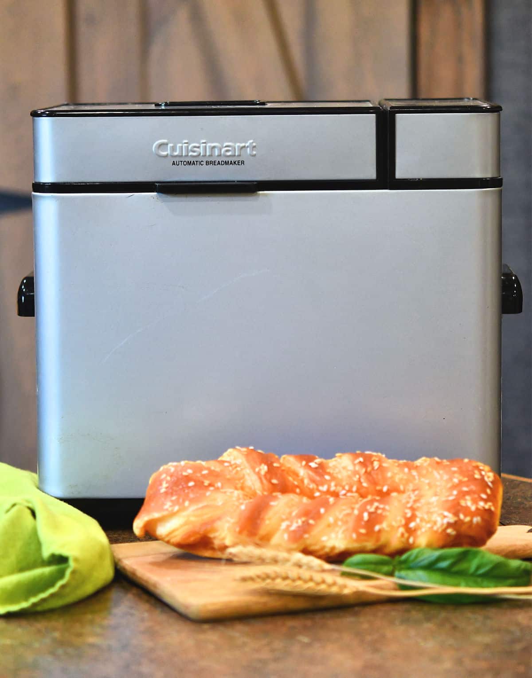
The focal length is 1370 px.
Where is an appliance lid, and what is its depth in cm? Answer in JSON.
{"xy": [205, 142], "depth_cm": 94.9}
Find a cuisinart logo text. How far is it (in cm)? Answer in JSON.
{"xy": [204, 148], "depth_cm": 95.0}
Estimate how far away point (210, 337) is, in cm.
95.8
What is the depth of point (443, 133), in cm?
94.4
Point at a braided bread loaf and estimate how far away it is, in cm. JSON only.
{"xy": [320, 504], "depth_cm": 85.1}
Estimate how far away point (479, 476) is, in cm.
87.2
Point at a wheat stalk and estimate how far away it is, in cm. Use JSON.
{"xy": [298, 580], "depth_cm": 79.2}
